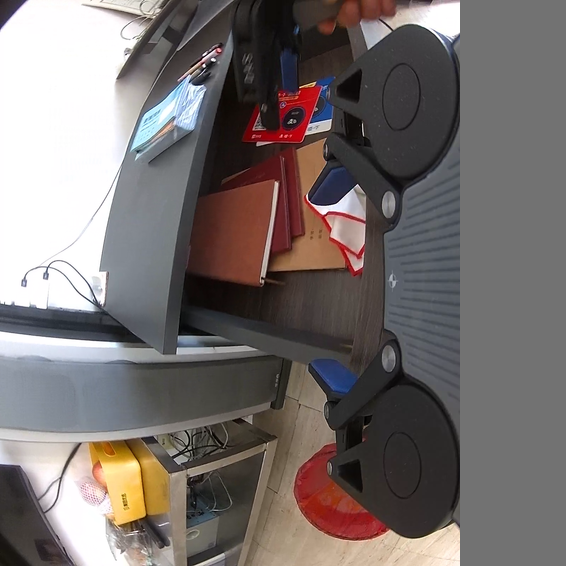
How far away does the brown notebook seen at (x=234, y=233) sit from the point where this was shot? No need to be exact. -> 406 millimeters
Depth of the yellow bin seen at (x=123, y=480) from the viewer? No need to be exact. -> 520 millimeters
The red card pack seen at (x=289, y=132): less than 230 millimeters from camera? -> No
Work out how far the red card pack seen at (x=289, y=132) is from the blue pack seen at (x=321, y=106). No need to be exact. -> 71 millimeters
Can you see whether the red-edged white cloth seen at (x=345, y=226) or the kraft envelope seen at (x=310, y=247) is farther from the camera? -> The kraft envelope
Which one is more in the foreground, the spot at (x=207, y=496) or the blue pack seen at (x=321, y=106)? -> The blue pack seen at (x=321, y=106)
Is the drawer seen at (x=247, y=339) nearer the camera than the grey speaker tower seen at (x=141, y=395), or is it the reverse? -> The drawer
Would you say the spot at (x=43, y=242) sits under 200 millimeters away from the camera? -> No
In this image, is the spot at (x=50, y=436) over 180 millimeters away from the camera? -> Yes
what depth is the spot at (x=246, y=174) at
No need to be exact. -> 424 millimeters
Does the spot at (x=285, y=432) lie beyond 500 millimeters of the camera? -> Yes
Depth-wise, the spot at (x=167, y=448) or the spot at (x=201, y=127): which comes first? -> The spot at (x=201, y=127)
